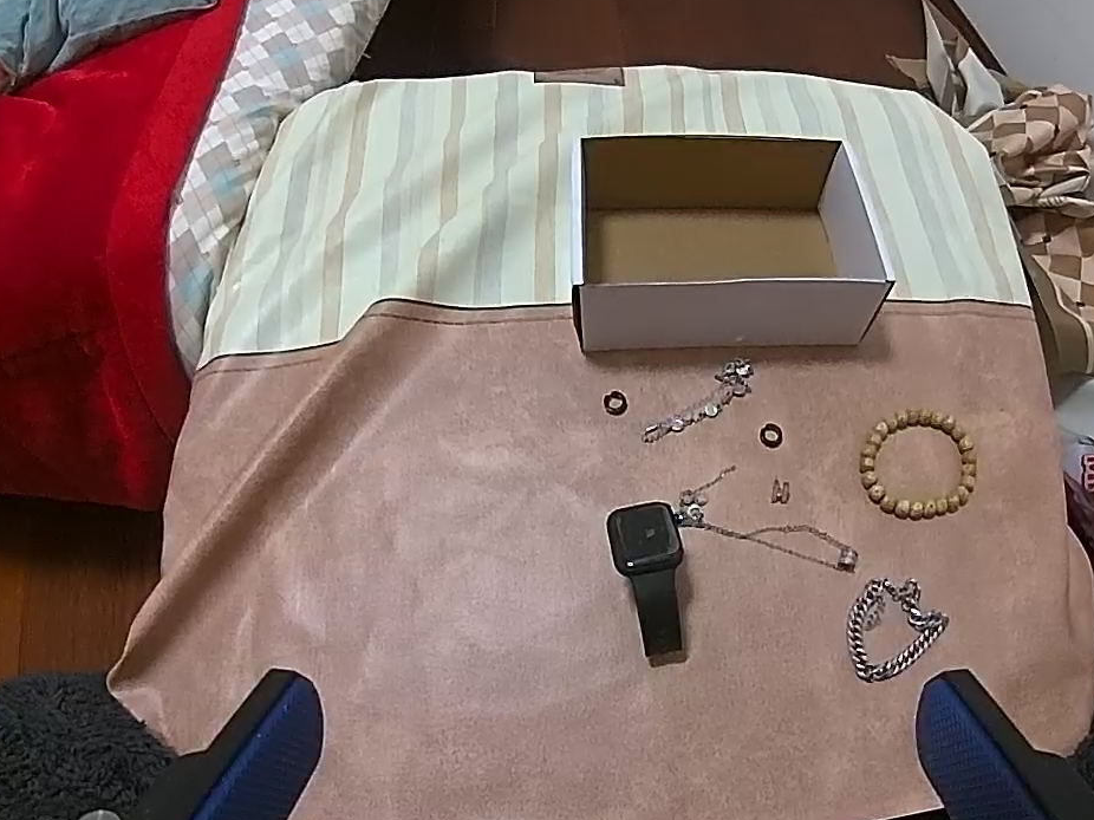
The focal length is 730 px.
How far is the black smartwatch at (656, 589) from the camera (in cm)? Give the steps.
Actual span ≈ 7.7 cm
Opposite edges: (636, 505), (673, 654)
Span in pixels = √((673 − 636)² + (654 − 505)²) = 154 px
Depth = focal length × actual span / span in pixels = 730 × 7.7 / 154 = 36.5 cm
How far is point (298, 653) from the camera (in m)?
0.366
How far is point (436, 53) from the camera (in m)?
1.217
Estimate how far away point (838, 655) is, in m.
0.370
